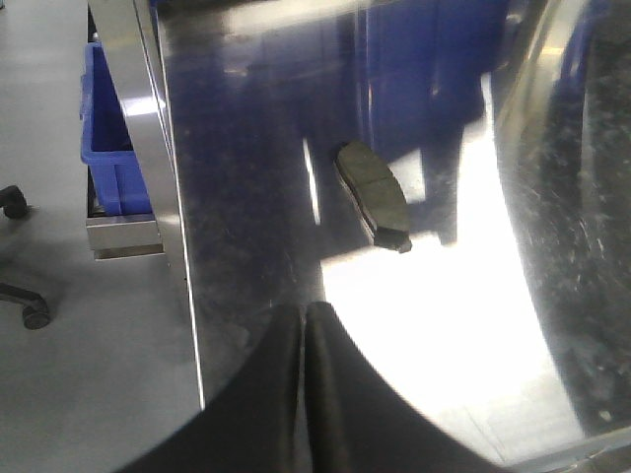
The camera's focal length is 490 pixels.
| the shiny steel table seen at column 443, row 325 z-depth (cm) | 30.7 |
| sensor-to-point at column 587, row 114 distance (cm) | 45.9 |
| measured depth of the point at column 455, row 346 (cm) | 29.8 |
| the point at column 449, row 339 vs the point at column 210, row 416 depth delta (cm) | 23.1 |
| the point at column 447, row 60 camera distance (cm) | 50.7 |
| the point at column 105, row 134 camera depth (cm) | 90.3 |
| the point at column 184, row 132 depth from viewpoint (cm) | 41.9 |
